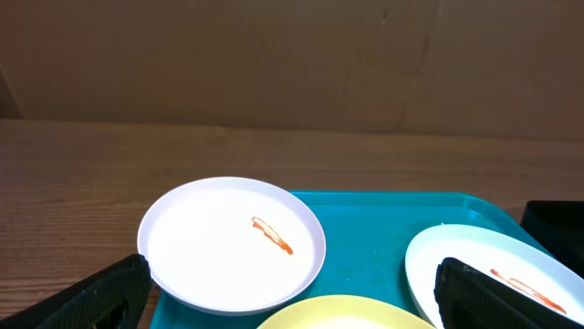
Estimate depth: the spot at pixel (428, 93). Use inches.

24.1 in

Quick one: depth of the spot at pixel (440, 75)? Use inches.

23.4 in

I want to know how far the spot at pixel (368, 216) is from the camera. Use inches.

15.2 in

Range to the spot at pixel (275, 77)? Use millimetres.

567 mm

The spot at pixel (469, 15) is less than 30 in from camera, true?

Yes

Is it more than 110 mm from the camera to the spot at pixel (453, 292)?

No

